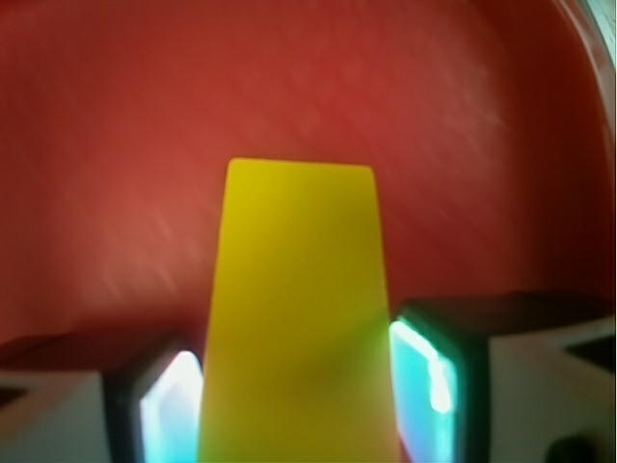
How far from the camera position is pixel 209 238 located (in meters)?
0.073

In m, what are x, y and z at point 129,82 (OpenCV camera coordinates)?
(-0.039, -0.036, 0.072)

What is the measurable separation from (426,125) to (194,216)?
0.060 meters

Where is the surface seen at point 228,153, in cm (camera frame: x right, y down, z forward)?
(-1.5, -1.9, 7.4)

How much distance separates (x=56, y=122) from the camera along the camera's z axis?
71mm

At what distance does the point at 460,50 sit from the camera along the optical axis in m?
0.076

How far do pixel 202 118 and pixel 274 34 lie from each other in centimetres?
2.7

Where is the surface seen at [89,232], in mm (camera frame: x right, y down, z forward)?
(-47, -1, 72)

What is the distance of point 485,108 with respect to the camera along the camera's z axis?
7.7 cm

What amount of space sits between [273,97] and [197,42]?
0.023 metres

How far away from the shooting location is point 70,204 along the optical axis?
7.1 centimetres

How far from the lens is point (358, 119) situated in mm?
76

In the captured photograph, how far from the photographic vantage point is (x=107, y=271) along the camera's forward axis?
0.072 meters

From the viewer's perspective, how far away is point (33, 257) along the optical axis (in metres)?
0.070

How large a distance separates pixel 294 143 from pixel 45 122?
59 millimetres

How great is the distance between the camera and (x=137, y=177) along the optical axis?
2.86 inches

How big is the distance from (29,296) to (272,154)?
6.6 centimetres

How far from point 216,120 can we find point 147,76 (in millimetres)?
19
